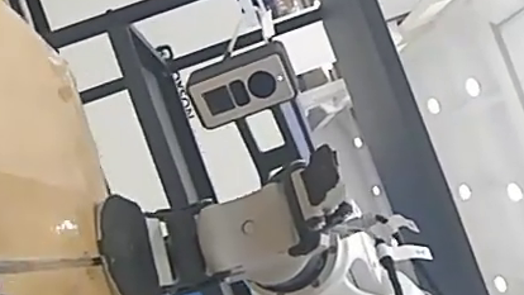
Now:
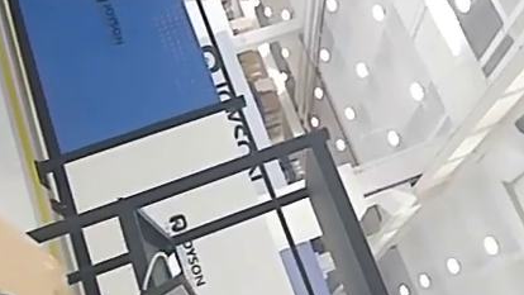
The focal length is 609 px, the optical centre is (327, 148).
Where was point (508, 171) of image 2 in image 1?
[496, 12]
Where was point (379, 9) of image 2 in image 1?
out of view
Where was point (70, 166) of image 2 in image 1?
out of view
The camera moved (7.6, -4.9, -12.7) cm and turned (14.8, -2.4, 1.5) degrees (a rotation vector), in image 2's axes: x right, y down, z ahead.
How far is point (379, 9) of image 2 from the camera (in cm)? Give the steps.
Match in image 1: out of view, so can't triangulate
Depth by eye: about 608.5 cm
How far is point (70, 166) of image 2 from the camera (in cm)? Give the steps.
Match in image 1: out of view, so can't triangulate
Depth by eye: about 321.7 cm
